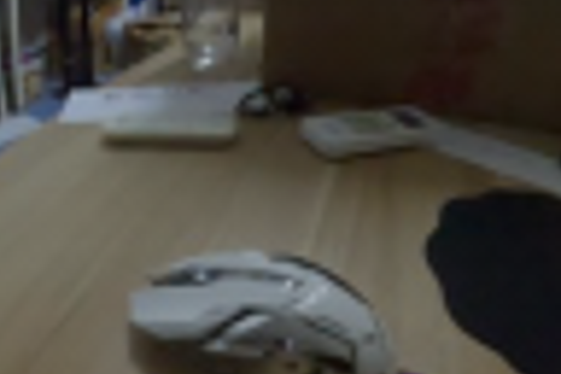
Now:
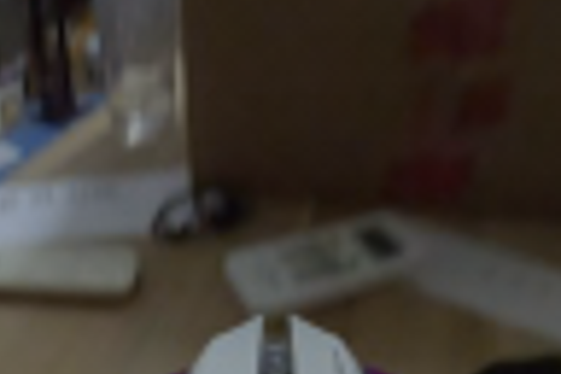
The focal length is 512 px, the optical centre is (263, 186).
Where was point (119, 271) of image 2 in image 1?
[224, 126]
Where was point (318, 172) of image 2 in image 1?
[360, 78]
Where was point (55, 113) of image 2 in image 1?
[83, 83]
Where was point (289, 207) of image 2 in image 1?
[337, 104]
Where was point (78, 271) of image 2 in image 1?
[191, 126]
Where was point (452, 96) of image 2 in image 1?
[458, 24]
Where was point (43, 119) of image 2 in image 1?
[64, 93]
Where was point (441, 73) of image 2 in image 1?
[449, 6]
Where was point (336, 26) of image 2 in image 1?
out of view
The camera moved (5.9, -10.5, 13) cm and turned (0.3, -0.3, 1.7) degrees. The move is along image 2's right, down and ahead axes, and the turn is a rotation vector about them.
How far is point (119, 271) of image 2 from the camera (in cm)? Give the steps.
Match in image 1: (224, 126)
Lens distortion: small
Without the rotation = (224, 126) rotated by (-0.3, 0.3, -1.7) degrees = (225, 130)
Parallax in y = 130 - 271 = -141 px
Pixels from centre = 130 - 186 = -56 px
Depth = (focal length * move down - pixels from centre * move ahead) / parallax = (512 * (-10.5) - (-56) * 13) / (-141) = (-5376 - (-728)) / (-141) = -4648 / (-141) = 33.0 cm
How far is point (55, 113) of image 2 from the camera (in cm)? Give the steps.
Match in image 1: (83, 83)
Lens distortion: too large to triangulate
Depth: about 236.6 cm
